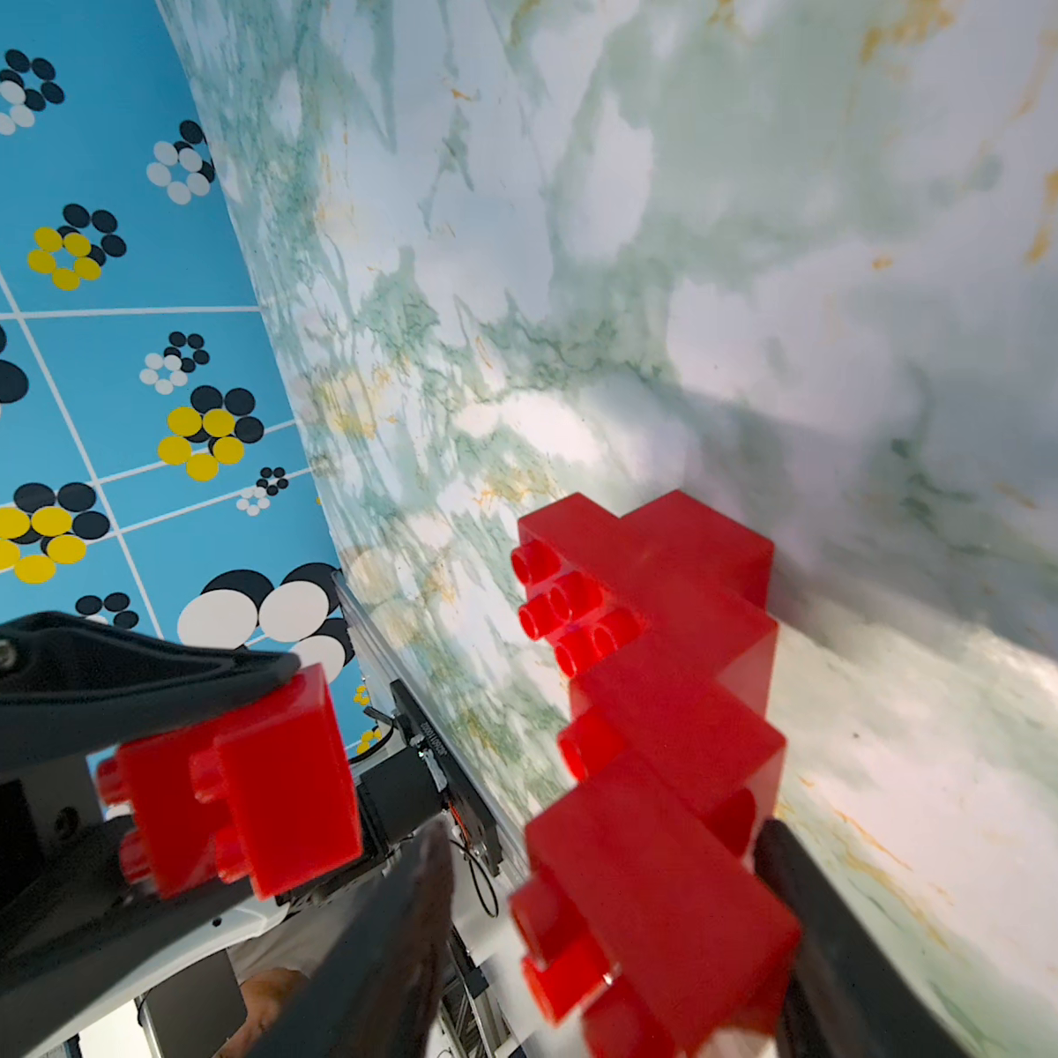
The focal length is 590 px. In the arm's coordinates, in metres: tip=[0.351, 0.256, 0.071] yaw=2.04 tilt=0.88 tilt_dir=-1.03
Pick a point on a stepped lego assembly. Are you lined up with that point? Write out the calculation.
Stepped lego assembly: pixel (639, 901)
Going straight down, the gripper lands at: (811, 673)
Offset right in the picture ≈ 0.016 m, ignoring height (the point only appears left of the landing spot because of the viewpoint)
Offset up in the picture ≈ 0.018 m, ignoring height (the point only appears below the landing spot because of the viewpoint)
Picture right, in the arm's axes = (cos(yaw), sin(yaw)) = (cos(2.04), sin(2.04)) = (-0.452, 0.892)
Picture up, in the arm's axes = (-sin(yaw), cos(yaw)) = (-0.892, -0.452)
Move = offset right × picture right + offset up × picture up = 0.016 × (-0.452, 0.892) + 0.018 × (-0.892, -0.452) = (-0.023, 0.006) m
New position = tip + move = (0.351, 0.256) + (-0.023, 0.006) = (0.328, 0.262) m
Distance to move = √((-0.023)² + 0.006²) = 0.024 m
Lined up (within 0.02 m)? 0.024 ≥ 0.02, so no
